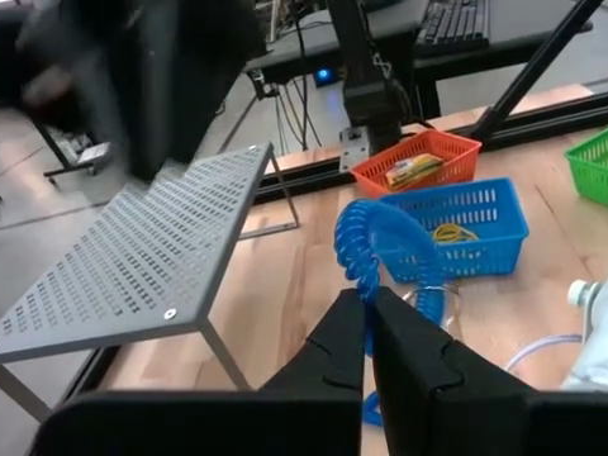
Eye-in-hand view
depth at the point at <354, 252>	4 inches
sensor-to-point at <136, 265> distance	15 inches
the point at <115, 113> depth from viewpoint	6 inches
